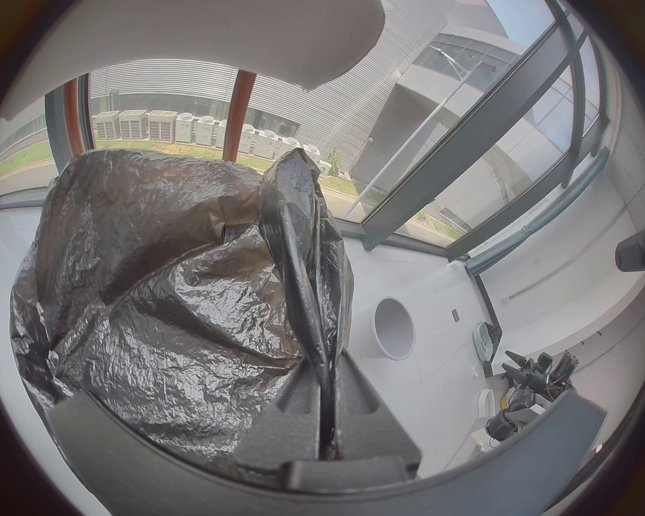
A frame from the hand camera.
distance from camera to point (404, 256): 1.272 meters
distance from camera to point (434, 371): 0.843 meters
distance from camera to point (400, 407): 0.627 meters
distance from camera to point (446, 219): 1.239 meters
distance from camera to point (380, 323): 0.638 meters
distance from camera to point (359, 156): 0.672 meters
